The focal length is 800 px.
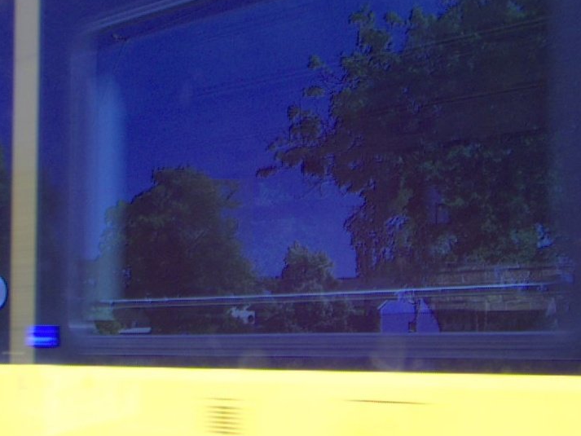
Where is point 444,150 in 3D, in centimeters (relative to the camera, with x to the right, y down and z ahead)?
(63, -26, 330)

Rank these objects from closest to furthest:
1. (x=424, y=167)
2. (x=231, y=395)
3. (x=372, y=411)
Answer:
(x=372, y=411) < (x=231, y=395) < (x=424, y=167)

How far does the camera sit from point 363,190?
2482mm

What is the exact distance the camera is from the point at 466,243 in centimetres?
221

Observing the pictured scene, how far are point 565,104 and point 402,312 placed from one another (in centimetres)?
75

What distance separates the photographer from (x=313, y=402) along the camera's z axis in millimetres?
2502

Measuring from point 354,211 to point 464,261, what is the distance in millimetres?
404

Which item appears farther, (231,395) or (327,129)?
(231,395)

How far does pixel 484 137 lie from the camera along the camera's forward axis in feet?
16.3

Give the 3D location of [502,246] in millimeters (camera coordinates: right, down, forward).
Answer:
(1225, 158, 4566)

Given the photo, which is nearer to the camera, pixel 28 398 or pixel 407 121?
pixel 407 121

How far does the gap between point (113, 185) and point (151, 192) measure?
1.57 ft

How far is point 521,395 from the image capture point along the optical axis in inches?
83.4

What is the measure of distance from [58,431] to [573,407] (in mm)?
2076

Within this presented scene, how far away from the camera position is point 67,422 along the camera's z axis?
316cm

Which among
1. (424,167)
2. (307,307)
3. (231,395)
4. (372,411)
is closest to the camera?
(372,411)

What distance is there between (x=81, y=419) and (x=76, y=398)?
8cm

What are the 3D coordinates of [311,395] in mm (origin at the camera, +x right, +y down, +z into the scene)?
(69, 539, 2485)

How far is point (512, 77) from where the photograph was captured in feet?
7.21

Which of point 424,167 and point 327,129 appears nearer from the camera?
point 327,129

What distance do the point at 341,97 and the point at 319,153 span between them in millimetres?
175

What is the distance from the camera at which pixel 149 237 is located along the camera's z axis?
6604 mm

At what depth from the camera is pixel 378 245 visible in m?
2.45
